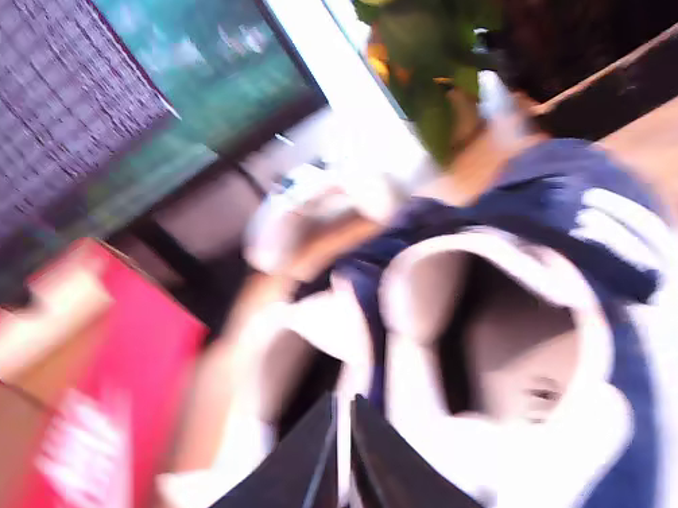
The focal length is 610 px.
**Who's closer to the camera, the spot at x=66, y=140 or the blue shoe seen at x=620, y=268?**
the blue shoe seen at x=620, y=268

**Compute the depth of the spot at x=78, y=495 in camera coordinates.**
36.5 centimetres

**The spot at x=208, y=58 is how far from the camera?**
42.9 centimetres

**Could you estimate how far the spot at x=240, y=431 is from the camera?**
27.5 centimetres

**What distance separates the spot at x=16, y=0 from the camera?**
43.1 centimetres

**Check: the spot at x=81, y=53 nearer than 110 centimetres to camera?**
yes

